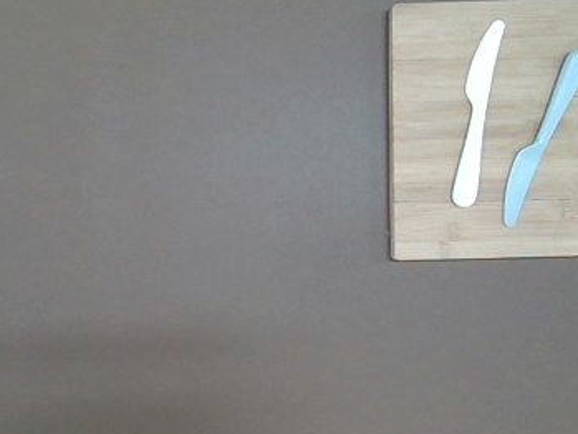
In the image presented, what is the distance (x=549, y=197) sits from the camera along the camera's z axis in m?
0.636

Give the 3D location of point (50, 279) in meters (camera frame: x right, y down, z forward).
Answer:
(-0.234, 0.061, 0.611)

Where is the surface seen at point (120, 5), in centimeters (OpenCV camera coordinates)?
(-16.1, -19.9, 62.1)

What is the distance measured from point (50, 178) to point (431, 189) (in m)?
0.367

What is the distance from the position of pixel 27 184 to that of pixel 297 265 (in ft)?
0.900

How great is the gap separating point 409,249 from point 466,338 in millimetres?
106

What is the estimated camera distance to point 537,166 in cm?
63.5

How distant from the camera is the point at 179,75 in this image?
62.3cm

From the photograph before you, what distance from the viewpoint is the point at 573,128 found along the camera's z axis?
25.11 inches

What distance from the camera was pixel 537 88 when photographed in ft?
2.088

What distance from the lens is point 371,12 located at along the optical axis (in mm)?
636

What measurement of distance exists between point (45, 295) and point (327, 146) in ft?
1.019

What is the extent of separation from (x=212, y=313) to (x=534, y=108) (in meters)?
0.362

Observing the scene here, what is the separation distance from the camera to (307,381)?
0.625 m

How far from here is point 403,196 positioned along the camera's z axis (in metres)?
0.628

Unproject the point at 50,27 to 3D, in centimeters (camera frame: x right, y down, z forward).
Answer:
(-22.8, -18.0, 61.6)

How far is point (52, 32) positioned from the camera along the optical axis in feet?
2.021

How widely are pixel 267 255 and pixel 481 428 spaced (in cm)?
27.5
